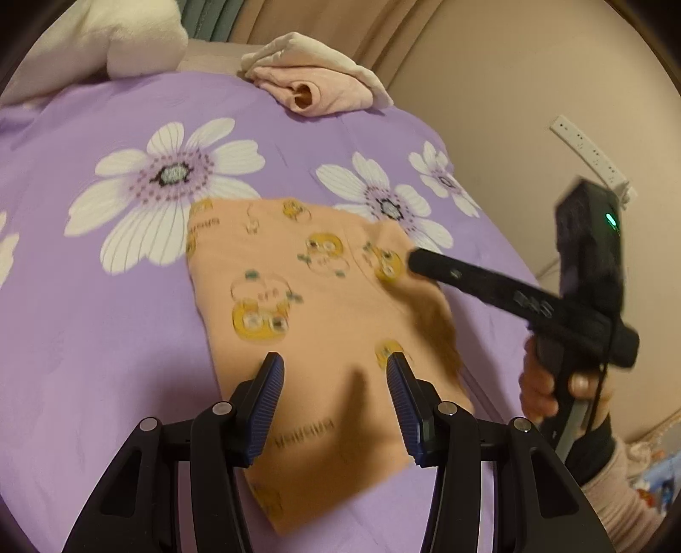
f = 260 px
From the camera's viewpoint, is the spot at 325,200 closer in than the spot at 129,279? no
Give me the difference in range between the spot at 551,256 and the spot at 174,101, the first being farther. It's 472 millimetres deeper.
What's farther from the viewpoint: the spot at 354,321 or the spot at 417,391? The spot at 354,321, I'd say.
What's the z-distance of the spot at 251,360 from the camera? Maybe 137 millimetres.
